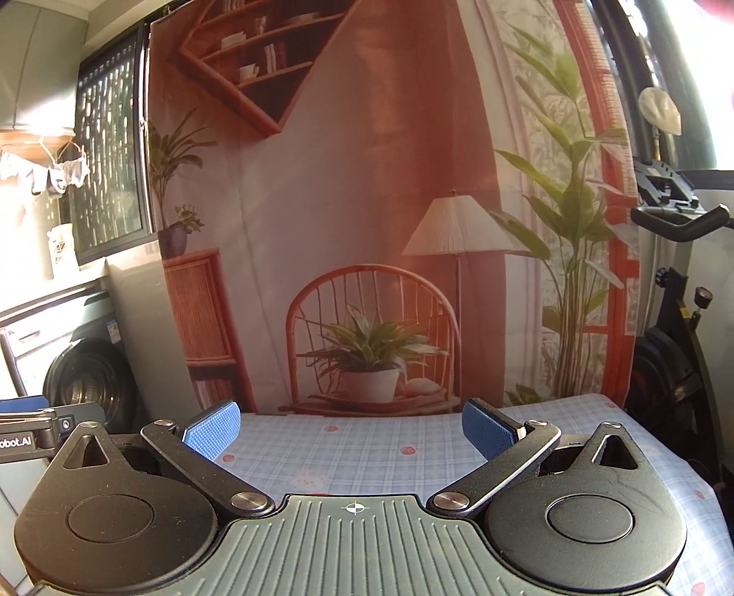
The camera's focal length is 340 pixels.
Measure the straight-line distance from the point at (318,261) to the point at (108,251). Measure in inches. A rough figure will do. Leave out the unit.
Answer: 50
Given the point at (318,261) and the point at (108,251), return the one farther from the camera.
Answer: point at (108,251)
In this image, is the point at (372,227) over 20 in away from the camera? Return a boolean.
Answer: true
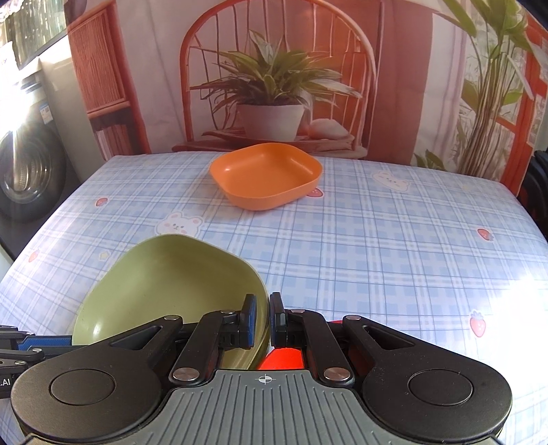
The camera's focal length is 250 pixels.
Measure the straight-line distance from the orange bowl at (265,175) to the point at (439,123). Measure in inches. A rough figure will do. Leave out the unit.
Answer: 17
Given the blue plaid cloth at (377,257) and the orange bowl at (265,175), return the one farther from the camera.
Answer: orange bowl
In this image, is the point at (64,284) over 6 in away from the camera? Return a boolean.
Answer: true
